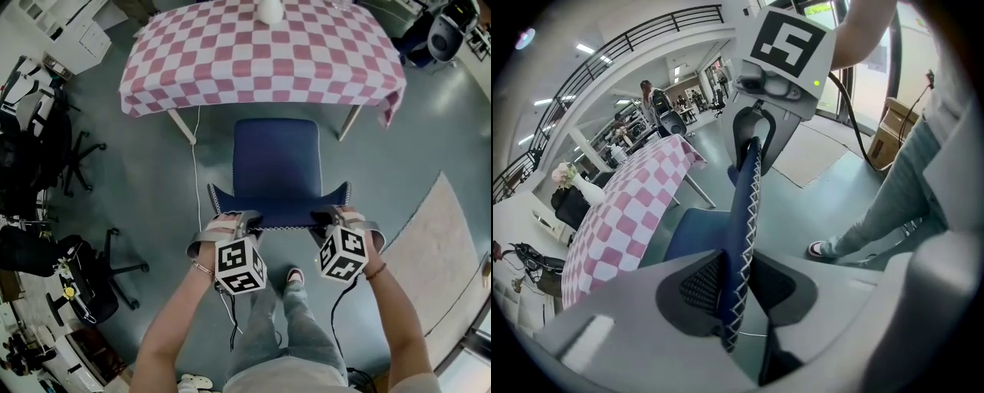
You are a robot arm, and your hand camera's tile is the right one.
The difference in camera distance, the surface at (798, 188) minus the surface at (641, 159), is 18 in.
The white zigzag stitching seen at (750, 200) and the surface at (830, 241) are 33 in apart.
The white zigzag stitching seen at (750, 200) sits 4 in from the camera.
